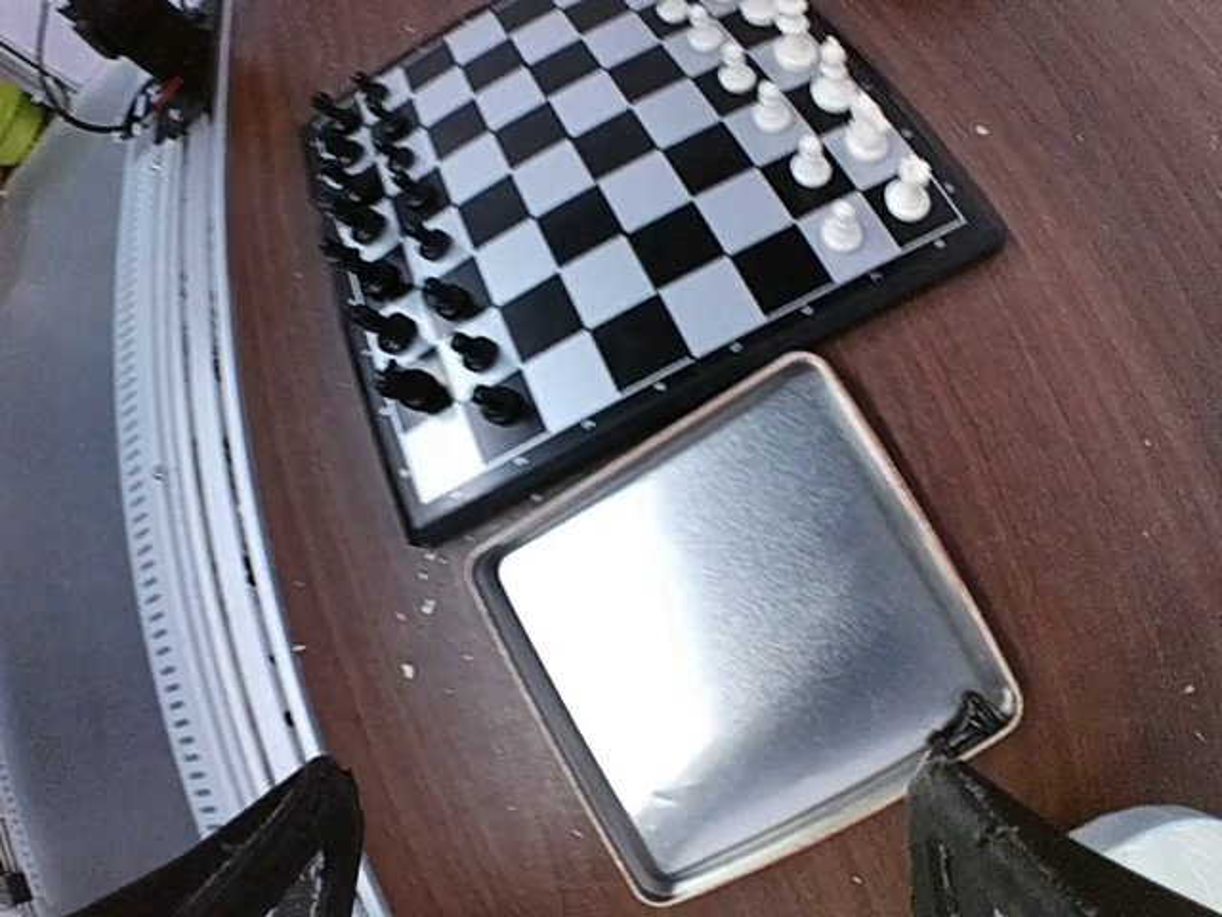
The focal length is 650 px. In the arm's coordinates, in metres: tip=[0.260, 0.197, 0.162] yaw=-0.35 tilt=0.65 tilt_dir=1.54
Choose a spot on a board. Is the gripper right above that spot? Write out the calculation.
Board: at (638, 256)
Going straight down, the gripper lands at: (725, 672)
Offset right in the picture ≈ -0.027 m
Offset up in the picture ≈ 0.167 m
Picture right, in the arm's axes = (cos(yaw), sin(yaw)) = (cos(-0.35), sin(-0.35)) = (0.939, -0.343)
Picture up, in the arm's axes = (-sin(yaw), cos(yaw)) = (0.343, 0.939)
Move = offset right × picture right + offset up × picture up = -0.027 × (0.939, -0.343) + 0.167 × (0.343, 0.939) = (0.032, 0.166) m
New position = tip + move = (0.260, 0.197) + (0.032, 0.166) = (0.292, 0.363) m
Length of the move = √(0.032² + 0.166²) = 0.169 m
Lined up (within 0.02 m)? 0.169 ≥ 0.02, so no
